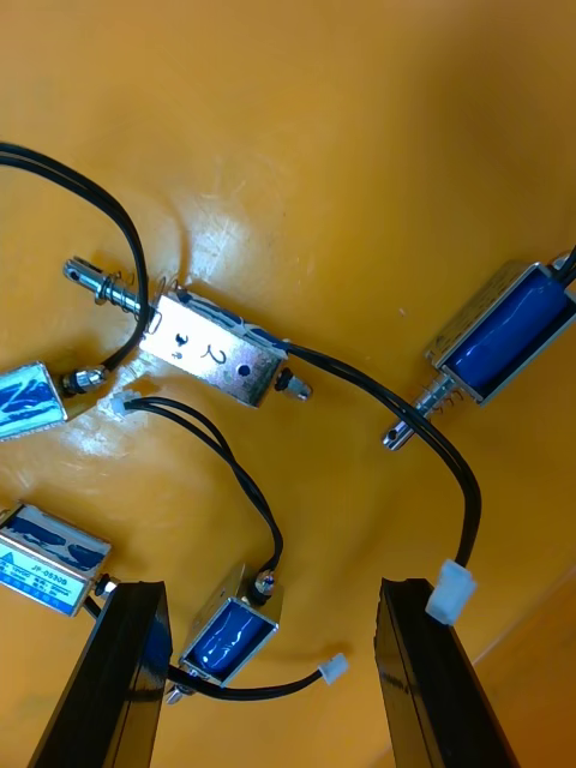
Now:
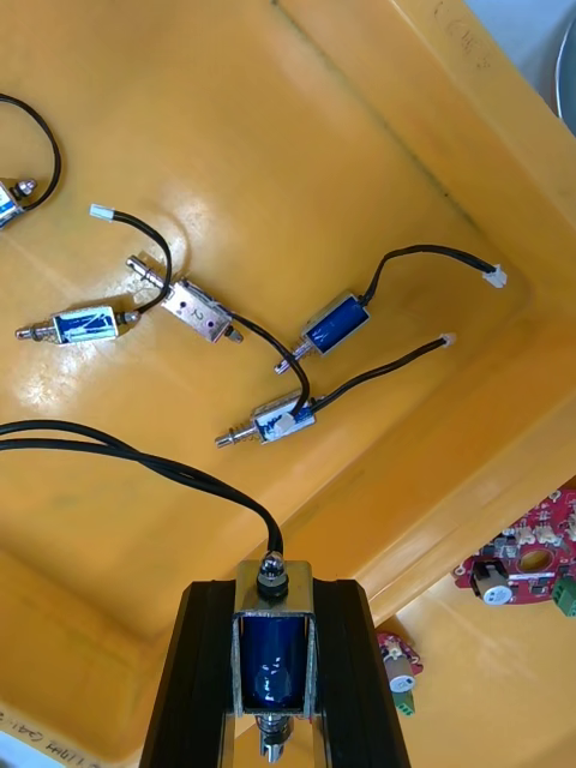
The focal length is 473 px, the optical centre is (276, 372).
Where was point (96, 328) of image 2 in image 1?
[26, 408]
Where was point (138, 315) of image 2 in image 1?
[105, 373]
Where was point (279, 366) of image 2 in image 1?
[391, 435]
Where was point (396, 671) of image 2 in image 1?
out of view
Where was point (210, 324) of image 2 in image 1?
[244, 371]
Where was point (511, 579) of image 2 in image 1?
out of view
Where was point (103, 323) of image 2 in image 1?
[37, 397]
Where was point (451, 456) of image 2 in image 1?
out of view
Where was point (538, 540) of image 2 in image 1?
out of view
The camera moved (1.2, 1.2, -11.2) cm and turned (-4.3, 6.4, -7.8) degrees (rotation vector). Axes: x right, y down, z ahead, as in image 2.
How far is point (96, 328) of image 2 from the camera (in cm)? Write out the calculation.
Same point in image 1: (26, 408)
Lens distortion: small
Corrected for the turn = (26, 408) rotated by (4.3, -6.4, 7.8) degrees = (-46, 333)
Disparity in x = -46 - 96 = -142 px
Pixels from centre = -46 - 276 = -322 px
Depth = (focal length * move right - pixels from centre * move ahead) / disparity = (473 * 1.2 - (-322) * (-11.2)) / (-142) = (567.6 - 3606.4) / (-142) = -3038.8 / (-142) = 21.4 cm
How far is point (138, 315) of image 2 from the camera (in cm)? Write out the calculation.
Same point in image 1: (105, 373)
Lens distortion: small
Corrected for the turn = (105, 373) rotated by (4.3, -6.4, 7.8) degrees = (46, 308)
Disparity in x = 46 - 138 = -92 px
Pixels from centre = 46 - 276 = -230 px
Depth = (focal length * move right - pixels from centre * move ahead) / disparity = (473 * 1.2 - (-230) * (-11.2)) / (-92) = (567.6 - 2576) / (-92) = -2008.4 / (-92) = 21.8 cm
